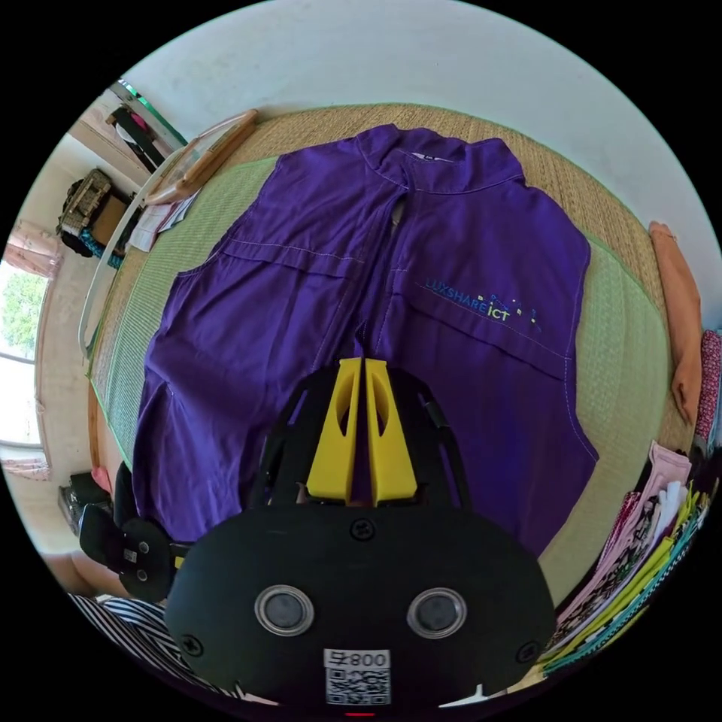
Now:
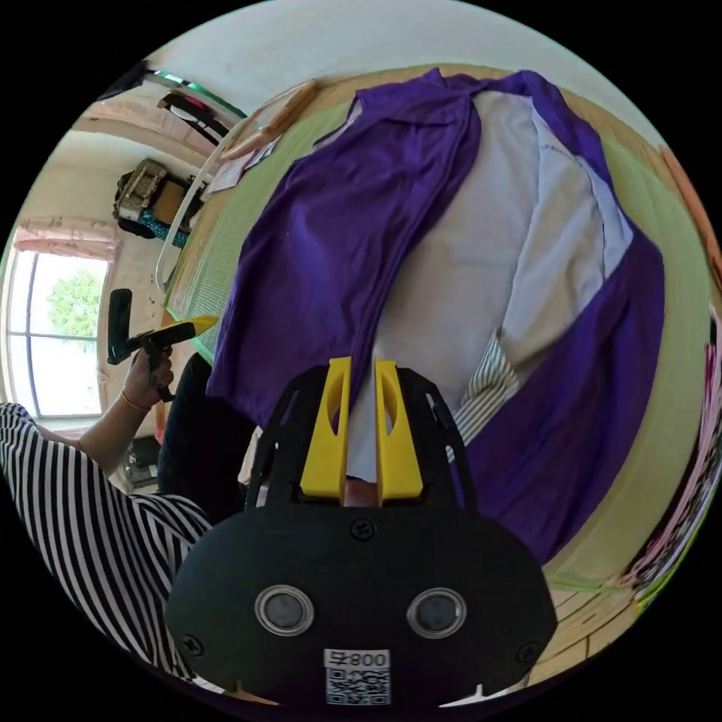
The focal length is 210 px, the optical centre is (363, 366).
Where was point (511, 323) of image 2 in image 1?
hidden
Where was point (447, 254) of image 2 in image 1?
hidden
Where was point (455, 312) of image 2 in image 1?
hidden
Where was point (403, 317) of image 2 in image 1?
hidden
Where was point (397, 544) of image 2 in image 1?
on the gripper
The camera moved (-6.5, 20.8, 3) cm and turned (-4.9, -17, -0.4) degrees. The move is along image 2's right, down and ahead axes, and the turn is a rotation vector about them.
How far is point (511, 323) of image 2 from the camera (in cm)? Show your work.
Match in image 1: hidden, so can't triangulate
Estimated depth ≈ 15.0 cm
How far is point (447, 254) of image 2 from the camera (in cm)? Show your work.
Match in image 1: hidden, so can't triangulate
Estimated depth ≈ 18.5 cm
